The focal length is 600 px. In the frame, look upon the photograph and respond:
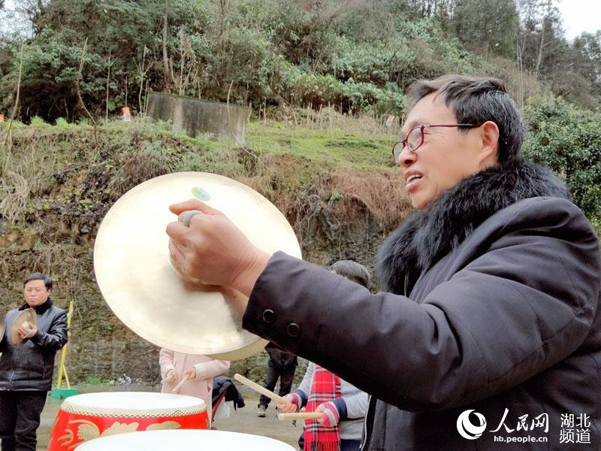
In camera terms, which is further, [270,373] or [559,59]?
[559,59]

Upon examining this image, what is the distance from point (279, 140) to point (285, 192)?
3.21m

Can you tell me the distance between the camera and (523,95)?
24422 millimetres

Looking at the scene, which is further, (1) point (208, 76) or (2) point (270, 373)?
(1) point (208, 76)

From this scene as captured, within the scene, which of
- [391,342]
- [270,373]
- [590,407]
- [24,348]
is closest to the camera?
[391,342]

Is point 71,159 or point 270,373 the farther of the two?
point 71,159

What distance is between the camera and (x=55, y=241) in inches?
428

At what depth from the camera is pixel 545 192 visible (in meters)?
1.33

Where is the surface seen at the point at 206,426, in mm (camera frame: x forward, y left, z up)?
(2557, 404, -862)

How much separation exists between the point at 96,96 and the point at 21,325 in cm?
1364

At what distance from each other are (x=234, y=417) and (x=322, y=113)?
40.5ft

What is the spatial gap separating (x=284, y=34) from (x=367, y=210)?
46.3 feet

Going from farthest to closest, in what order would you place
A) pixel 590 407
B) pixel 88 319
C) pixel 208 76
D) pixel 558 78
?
pixel 558 78, pixel 208 76, pixel 88 319, pixel 590 407

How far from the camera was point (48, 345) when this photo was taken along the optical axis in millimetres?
5281

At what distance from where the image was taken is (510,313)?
0.97 metres

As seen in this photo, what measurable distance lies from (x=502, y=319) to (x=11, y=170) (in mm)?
12131

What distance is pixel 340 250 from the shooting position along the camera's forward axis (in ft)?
38.4

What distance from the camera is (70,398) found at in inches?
102

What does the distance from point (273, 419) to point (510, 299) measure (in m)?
7.06

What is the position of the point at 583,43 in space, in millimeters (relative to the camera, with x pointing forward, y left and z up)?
(33844, -16057, 10299)

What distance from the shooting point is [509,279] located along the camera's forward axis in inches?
40.1

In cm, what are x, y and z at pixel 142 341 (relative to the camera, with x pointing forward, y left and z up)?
(1001, 265, -195)

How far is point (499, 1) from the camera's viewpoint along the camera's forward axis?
108 ft
